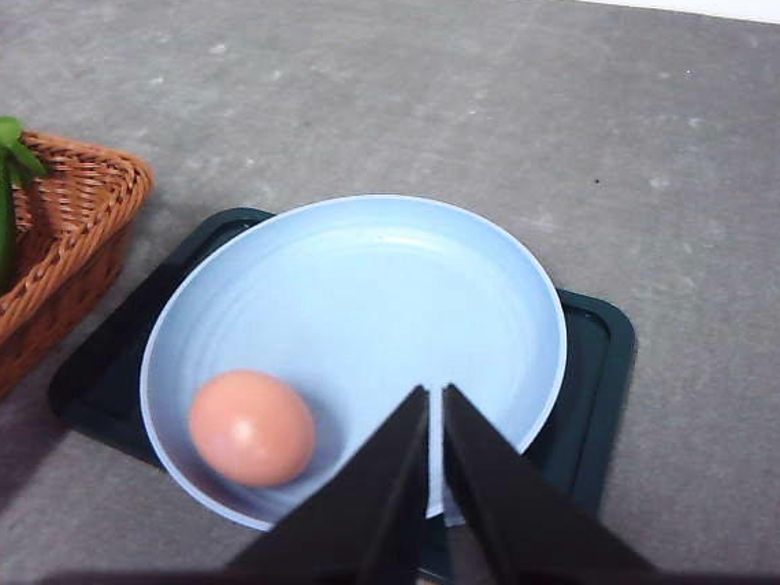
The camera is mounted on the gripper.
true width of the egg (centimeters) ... 5.4
